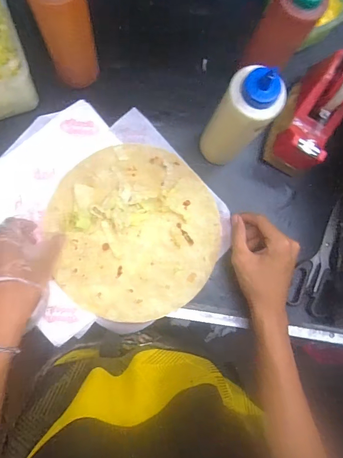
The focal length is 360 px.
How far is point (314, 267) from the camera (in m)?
0.535
